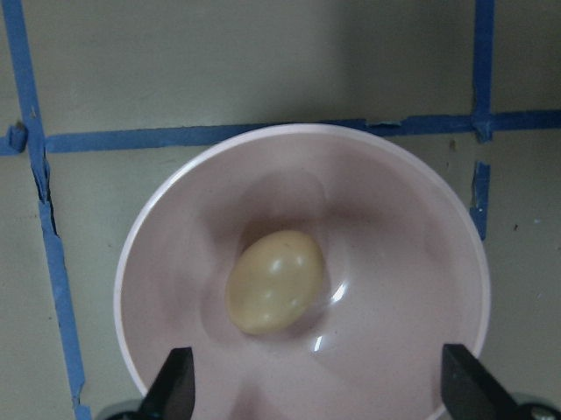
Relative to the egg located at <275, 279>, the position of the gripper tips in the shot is lower.
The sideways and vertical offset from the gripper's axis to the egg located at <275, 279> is 16 millimetres left and 22 millimetres up.
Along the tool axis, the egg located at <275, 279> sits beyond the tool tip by 34 millimetres.
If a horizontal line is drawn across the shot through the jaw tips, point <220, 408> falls below it.
